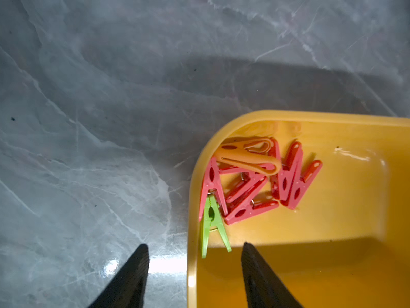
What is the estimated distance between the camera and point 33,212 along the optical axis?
140 mm

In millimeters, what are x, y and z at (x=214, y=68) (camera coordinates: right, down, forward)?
(8, -76, 165)

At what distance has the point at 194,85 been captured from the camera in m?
0.161

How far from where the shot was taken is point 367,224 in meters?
0.203

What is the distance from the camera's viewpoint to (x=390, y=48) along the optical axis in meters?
0.204

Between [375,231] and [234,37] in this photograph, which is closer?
[234,37]

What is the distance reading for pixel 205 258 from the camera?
16.7 cm

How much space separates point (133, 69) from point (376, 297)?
0.300 meters

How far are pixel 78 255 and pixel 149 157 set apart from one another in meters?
0.102

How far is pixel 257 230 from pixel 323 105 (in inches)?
5.63

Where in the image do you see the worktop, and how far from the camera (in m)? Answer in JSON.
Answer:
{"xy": [67, 106], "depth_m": 0.141}

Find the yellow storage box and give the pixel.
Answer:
(307, 117)

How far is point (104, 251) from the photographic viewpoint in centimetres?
15.2

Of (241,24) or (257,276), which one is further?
(241,24)

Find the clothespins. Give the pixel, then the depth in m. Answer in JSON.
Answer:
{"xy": [240, 210], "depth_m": 0.166}

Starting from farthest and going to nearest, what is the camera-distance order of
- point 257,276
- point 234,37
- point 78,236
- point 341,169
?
1. point 341,169
2. point 234,37
3. point 78,236
4. point 257,276

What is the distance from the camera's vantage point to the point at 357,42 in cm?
19.6

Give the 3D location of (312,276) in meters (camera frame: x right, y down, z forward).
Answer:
(0.113, 0.121, 0.185)

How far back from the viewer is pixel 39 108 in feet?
0.451

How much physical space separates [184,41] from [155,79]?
43 millimetres
